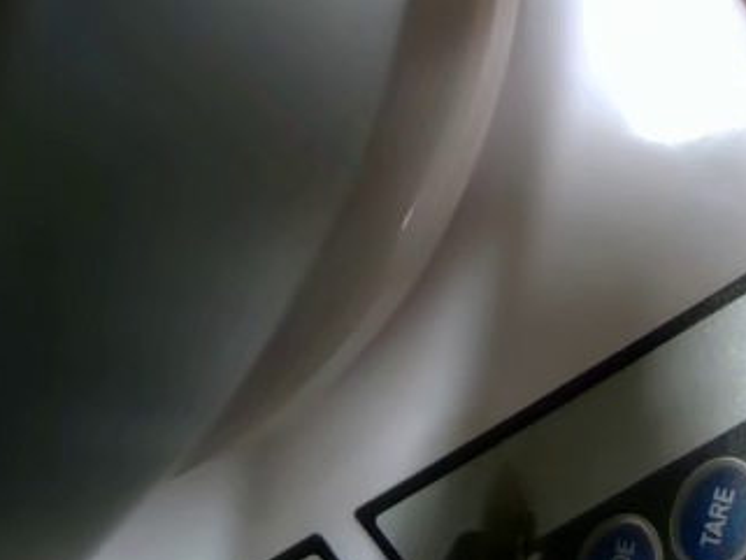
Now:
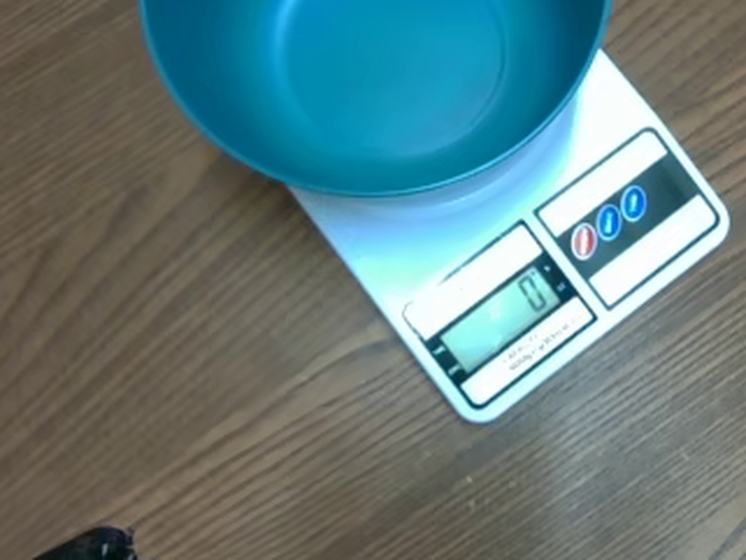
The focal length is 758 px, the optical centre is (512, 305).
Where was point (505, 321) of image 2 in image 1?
out of view
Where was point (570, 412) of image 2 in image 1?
out of view
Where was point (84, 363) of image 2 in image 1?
out of view
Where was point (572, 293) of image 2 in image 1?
out of view
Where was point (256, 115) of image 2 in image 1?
out of view
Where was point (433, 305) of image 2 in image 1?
out of view
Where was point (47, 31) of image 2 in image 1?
out of view
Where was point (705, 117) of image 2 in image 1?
out of view
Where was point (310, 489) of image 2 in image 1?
out of view
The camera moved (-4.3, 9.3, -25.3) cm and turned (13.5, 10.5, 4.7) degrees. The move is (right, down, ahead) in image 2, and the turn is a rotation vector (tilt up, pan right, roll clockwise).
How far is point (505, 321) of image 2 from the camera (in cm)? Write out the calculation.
In image 1: out of view, so can't triangulate
Estimated depth ≈ 33.5 cm
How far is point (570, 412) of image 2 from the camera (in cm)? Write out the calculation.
In image 1: out of view, so can't triangulate
Estimated depth ≈ 34.8 cm
